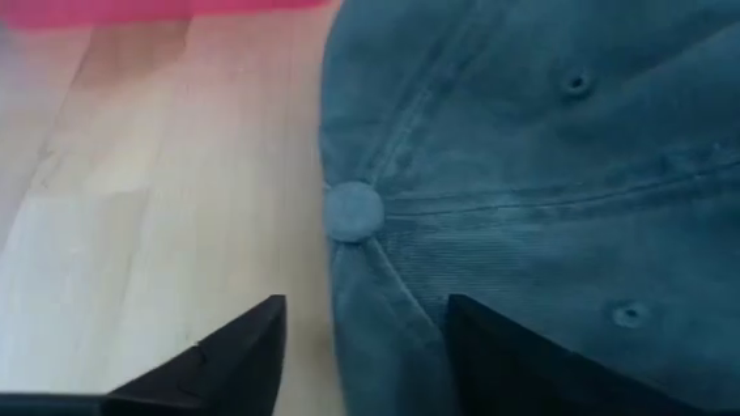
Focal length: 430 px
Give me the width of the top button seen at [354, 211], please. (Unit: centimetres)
roughly 1.6 centimetres
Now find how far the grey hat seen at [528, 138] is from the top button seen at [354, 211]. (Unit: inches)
roughly 2.3 inches
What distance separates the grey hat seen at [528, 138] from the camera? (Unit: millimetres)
roughly 125 millimetres
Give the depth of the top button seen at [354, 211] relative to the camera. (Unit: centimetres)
roughly 11.7 centimetres
